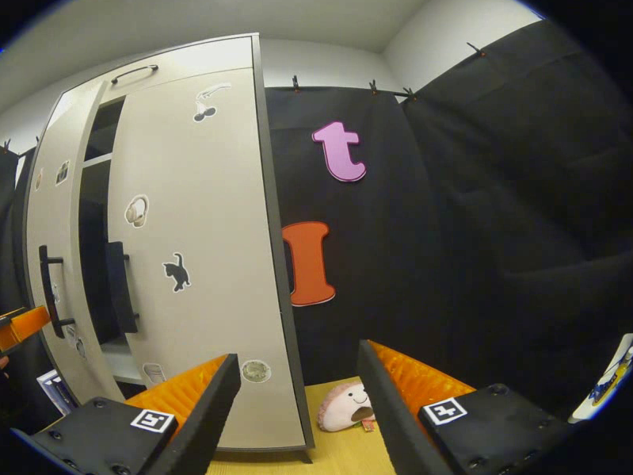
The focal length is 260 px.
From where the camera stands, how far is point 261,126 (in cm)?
34.1

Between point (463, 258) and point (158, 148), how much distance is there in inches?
39.28

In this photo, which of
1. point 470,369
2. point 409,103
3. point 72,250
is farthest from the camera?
point 409,103

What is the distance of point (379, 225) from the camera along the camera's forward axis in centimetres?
91.0

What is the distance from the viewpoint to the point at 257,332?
1.043 ft

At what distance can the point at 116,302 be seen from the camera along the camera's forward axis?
24.7 cm

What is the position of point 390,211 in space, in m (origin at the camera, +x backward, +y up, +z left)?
(-0.919, 0.112, -0.282)

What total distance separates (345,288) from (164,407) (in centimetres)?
83.8

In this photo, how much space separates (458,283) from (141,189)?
102.9 cm

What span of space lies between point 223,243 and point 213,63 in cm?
39.1

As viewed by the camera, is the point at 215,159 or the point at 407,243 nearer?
the point at 215,159

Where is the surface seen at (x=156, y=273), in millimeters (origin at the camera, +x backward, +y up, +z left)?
(-293, -57, 219)

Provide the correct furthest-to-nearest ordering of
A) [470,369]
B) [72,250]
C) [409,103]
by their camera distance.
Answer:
[409,103]
[470,369]
[72,250]

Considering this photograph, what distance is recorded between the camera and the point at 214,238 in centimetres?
31.5

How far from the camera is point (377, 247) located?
904mm

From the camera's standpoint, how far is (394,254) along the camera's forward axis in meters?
0.910

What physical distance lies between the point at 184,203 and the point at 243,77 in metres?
0.273

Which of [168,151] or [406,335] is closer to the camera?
[168,151]

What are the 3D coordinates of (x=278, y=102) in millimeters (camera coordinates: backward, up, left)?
(-894, 630, 140)

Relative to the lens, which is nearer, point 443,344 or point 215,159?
point 215,159

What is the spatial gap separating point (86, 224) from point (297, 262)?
68.7 cm

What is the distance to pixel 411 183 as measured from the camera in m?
0.938

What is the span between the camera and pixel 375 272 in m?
0.897
